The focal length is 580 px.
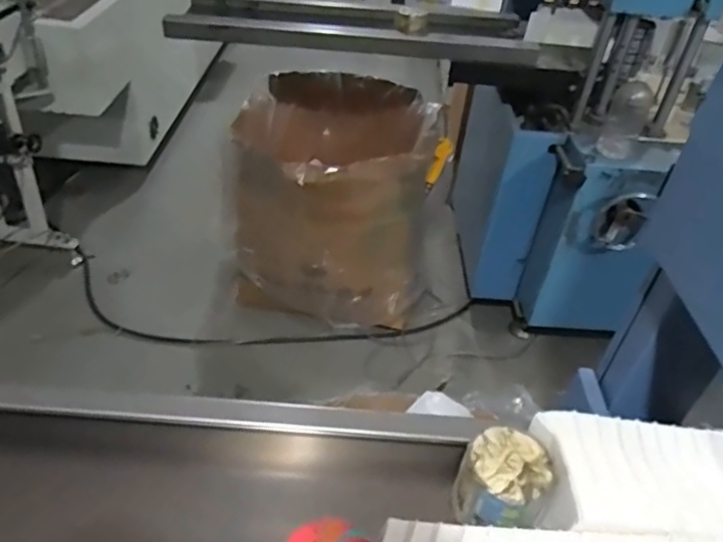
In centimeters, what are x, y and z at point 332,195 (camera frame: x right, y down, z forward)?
(-7.9, -21.1, 158.9)

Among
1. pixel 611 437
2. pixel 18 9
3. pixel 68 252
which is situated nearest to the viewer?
pixel 611 437

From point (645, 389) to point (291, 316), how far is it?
4.190 feet

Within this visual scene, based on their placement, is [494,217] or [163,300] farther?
[163,300]

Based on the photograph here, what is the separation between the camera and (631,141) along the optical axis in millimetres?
1515

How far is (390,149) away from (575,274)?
2.702 feet

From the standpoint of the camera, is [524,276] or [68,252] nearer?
[524,276]

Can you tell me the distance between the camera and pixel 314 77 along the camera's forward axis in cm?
202.5

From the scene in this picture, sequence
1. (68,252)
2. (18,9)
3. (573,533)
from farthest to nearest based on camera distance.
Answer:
(68,252) > (18,9) > (573,533)

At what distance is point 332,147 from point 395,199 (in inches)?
24.57

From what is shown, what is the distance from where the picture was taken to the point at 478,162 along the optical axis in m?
2.17

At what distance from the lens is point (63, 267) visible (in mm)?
2180

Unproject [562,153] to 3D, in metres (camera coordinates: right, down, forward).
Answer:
(0.566, -0.333, 1.605)

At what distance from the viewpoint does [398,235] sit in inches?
66.76

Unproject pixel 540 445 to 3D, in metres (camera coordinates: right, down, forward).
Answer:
(0.184, 0.177, 0.600)

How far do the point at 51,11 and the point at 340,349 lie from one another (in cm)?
156.1

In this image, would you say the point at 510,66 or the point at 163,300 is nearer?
the point at 510,66

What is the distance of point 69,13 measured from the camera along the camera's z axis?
2.14 meters

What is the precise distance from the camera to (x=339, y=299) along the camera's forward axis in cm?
180.9

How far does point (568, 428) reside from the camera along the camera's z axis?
595 mm

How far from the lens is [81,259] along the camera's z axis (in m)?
2.21

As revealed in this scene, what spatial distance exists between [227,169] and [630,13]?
1.18 metres

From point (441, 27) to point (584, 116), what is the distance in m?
0.48
